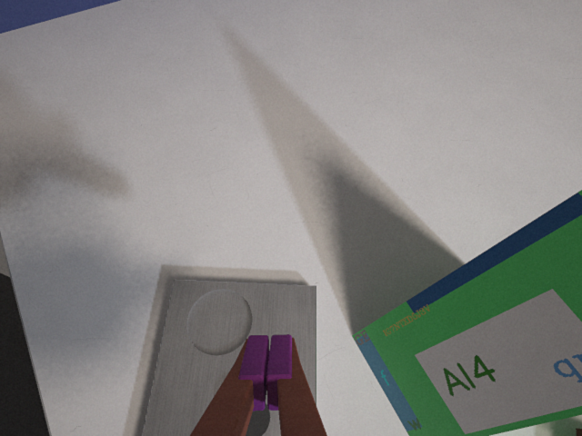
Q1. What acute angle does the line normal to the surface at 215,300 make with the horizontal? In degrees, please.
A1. 90 degrees

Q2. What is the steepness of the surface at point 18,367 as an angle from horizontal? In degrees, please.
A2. 90 degrees

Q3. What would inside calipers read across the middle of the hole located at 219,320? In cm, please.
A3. 4 cm

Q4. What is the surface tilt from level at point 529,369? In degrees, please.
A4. 59 degrees

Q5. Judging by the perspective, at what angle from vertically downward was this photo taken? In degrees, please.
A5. 28 degrees

